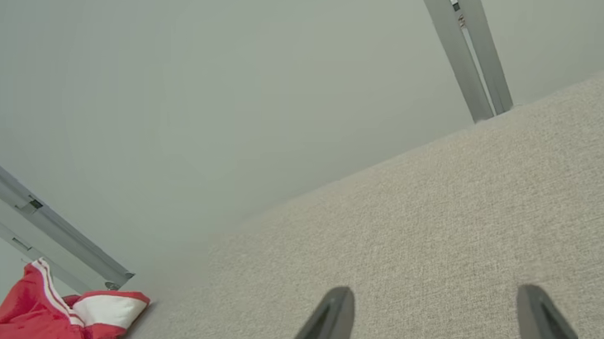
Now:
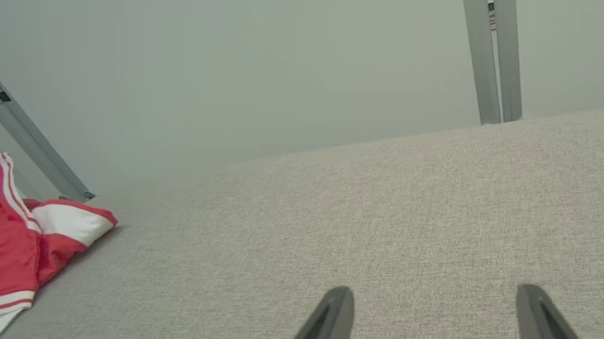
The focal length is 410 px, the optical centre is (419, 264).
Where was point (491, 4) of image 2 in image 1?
[455, 4]
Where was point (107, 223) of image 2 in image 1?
[140, 304]
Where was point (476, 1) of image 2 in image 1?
[440, 4]
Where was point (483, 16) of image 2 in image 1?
[451, 16]
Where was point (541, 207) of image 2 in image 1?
[535, 199]
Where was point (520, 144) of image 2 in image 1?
[507, 138]
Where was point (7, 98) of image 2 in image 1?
[39, 205]
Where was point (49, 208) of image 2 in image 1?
[87, 301]
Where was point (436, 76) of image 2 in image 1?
[420, 87]
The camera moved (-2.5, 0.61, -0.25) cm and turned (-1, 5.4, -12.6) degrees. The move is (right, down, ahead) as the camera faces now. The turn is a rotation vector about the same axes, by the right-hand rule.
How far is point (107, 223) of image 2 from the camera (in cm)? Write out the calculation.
In image 1: (140, 304)
Lens distortion: too large to triangulate
Depth by eye ≈ 41.6 cm
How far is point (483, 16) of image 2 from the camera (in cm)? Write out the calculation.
In image 1: (451, 16)
Lens distortion: small
Corrected for the turn = (451, 16) rotated by (1, -5.4, 12.6) degrees = (467, 17)
Shift in x = 467 − 483 = -16 px
Pixels from centre = 467 − 419 = 48 px
Depth = (focal length × move right − pixels from centre × move ahead) ÷ shift = (410 × (-2.5) − 48 × (-0.25)) ÷ (-16) = (-1025 − (-12)) ÷ (-16) = -1013 ÷ (-16) = 63.3 cm
